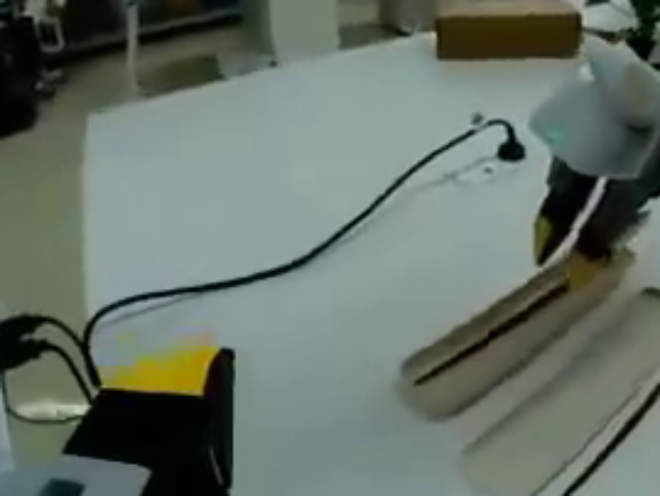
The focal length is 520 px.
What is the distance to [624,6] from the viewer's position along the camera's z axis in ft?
2.750

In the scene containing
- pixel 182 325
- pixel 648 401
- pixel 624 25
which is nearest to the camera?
pixel 648 401

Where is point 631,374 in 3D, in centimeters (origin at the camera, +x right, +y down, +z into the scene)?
(22.1, 11.1, 34.6)

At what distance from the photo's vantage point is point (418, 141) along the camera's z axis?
0.703 meters

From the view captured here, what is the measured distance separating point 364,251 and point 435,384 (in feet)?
0.628

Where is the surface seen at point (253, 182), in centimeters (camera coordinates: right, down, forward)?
(-10.0, -8.0, 67.0)

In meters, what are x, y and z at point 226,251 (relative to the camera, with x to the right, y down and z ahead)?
(-0.112, 0.008, 0.560)

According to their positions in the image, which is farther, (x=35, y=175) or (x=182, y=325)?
(x=35, y=175)

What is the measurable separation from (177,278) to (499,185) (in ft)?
1.246

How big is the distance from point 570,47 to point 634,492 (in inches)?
35.38

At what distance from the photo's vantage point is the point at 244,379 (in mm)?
419

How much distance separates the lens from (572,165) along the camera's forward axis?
269 millimetres

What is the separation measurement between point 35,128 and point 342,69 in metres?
3.044

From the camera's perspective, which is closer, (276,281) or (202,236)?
(276,281)

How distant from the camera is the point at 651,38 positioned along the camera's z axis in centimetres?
80.3

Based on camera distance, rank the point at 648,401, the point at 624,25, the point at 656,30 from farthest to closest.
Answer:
the point at 624,25, the point at 656,30, the point at 648,401

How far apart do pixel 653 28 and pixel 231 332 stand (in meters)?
0.928

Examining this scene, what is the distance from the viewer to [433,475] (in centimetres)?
32.6

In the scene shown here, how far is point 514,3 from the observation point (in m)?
0.959

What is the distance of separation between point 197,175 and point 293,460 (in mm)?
457

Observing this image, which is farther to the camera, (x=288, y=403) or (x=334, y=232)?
(x=334, y=232)

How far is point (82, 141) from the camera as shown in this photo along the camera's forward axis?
2.864 meters

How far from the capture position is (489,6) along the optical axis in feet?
3.143
